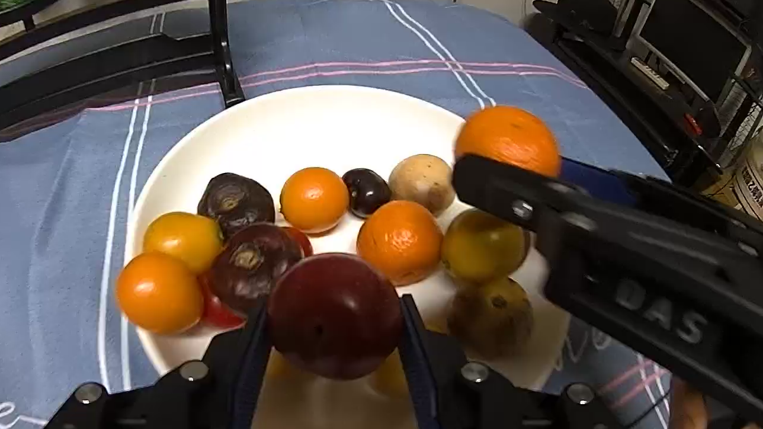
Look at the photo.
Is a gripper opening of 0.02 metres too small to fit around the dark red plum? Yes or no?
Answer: yes
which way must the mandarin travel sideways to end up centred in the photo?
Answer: left
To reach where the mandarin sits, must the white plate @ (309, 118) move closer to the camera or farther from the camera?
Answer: closer
